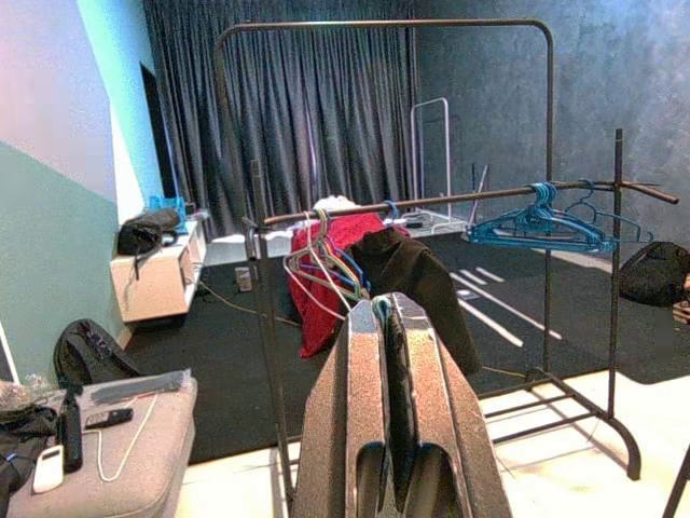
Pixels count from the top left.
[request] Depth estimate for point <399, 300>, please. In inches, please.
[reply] 4.0 inches
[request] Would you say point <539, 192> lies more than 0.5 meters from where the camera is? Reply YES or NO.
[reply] YES
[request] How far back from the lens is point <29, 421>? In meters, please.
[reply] 0.922 meters
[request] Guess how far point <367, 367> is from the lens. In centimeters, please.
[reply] 7.5 centimeters
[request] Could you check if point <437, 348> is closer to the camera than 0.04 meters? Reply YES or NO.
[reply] NO
